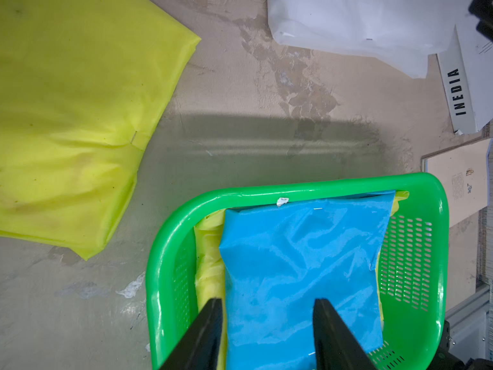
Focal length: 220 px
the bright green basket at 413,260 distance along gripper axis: 18 cm
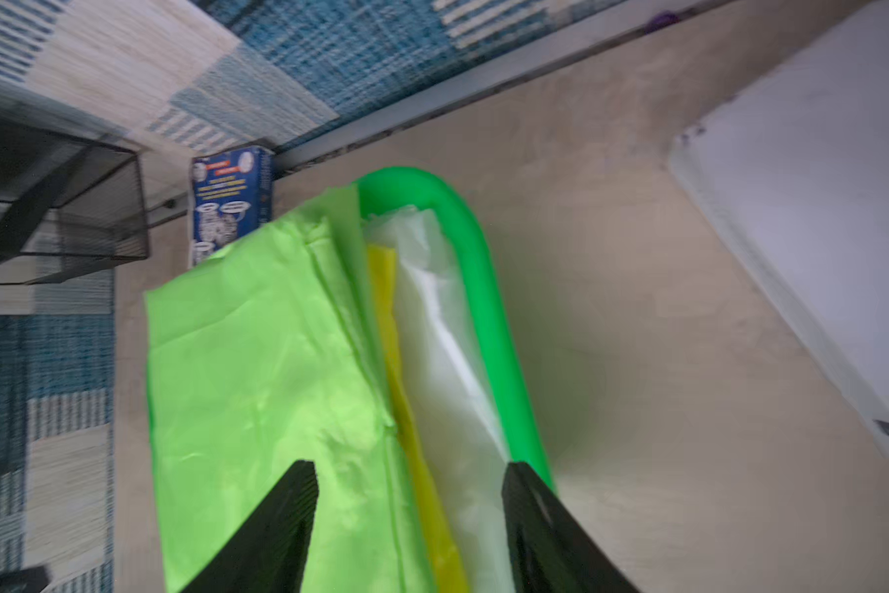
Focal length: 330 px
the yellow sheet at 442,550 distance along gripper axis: 3 cm
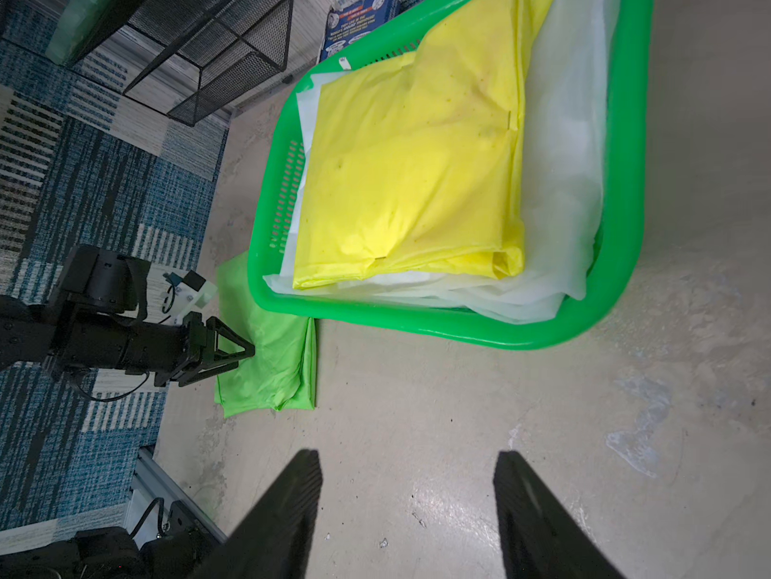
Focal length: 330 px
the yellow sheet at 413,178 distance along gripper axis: 18 cm
